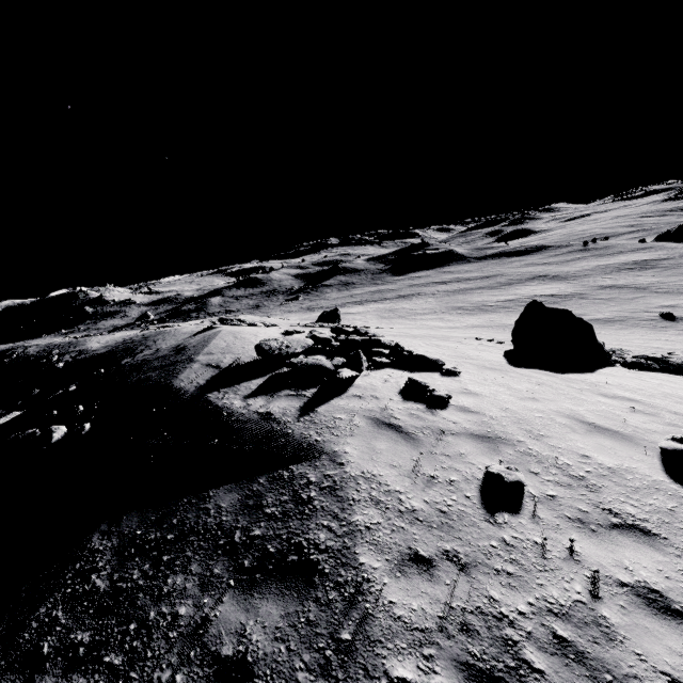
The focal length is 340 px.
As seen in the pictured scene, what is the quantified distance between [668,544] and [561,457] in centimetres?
173

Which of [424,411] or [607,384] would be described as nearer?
[424,411]

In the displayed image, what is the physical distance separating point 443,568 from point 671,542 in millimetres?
2935

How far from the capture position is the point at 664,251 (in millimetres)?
75062

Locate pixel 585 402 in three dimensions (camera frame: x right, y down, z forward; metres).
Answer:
(5.85, 1.47, 8.20)

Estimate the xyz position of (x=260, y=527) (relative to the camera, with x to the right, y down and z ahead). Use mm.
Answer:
(-1066, 2465, 4520)

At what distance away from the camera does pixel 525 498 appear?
4.73 m

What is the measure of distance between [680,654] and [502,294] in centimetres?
6431

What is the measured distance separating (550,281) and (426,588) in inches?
2964

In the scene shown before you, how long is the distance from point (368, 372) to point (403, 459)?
3.93 metres

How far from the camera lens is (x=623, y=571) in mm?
3721

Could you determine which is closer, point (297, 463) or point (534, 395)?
point (297, 463)

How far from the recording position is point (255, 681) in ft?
9.76

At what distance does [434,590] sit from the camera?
136 inches

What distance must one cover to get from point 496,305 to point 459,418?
49.3m

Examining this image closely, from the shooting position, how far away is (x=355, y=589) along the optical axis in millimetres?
3494

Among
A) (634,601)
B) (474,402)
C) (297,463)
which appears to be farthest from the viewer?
(474,402)

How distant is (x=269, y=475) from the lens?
545cm

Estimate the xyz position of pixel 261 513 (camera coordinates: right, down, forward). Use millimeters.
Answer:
(-1103, 2391, 4738)

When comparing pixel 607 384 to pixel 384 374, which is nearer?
pixel 384 374

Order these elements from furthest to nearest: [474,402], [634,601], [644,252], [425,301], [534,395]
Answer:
[644,252]
[425,301]
[534,395]
[474,402]
[634,601]

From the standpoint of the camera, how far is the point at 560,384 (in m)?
9.49

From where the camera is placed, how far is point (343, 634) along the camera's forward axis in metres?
3.15
